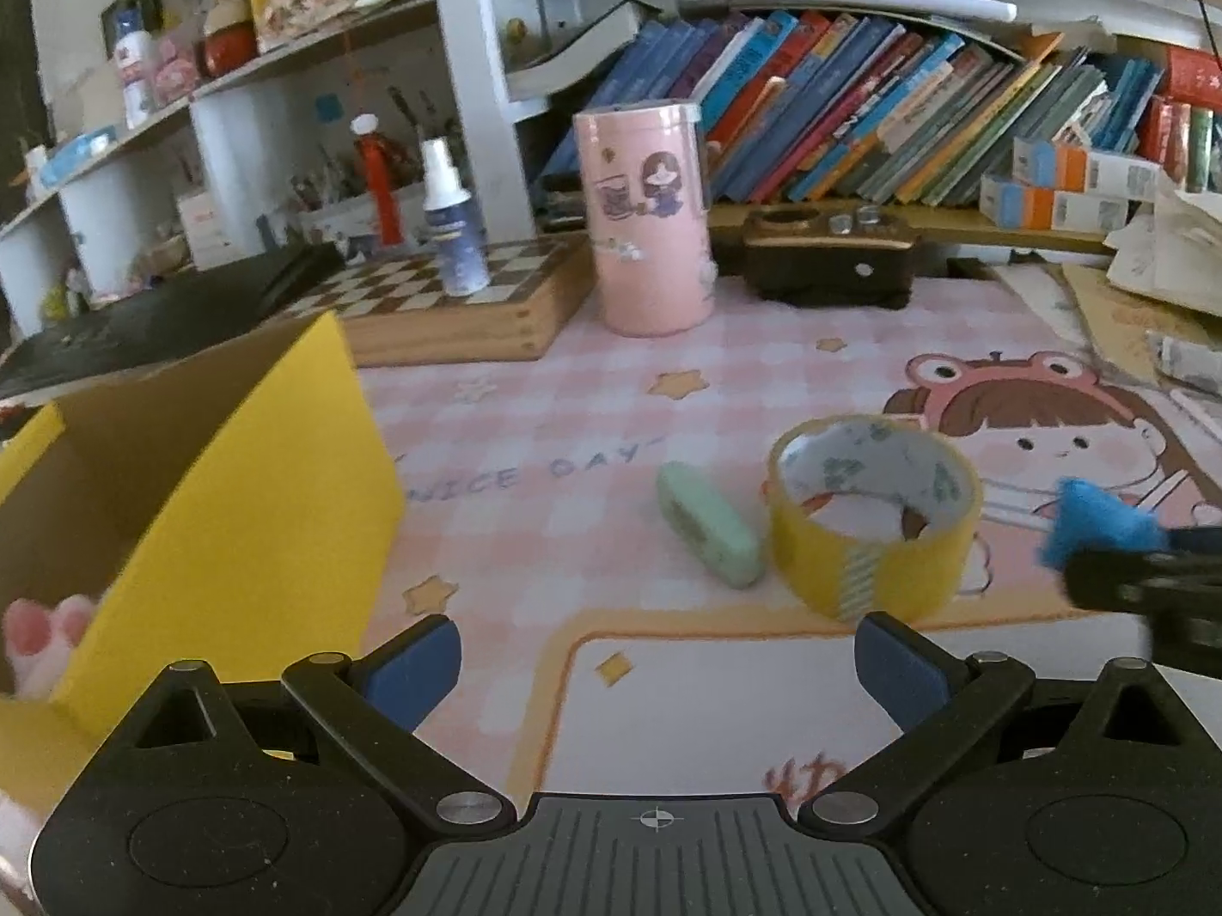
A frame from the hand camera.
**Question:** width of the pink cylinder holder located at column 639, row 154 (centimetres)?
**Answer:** Approximately 8.0 cm.

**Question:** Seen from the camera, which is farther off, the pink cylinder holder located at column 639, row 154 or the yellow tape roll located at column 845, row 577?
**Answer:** That would be the pink cylinder holder.

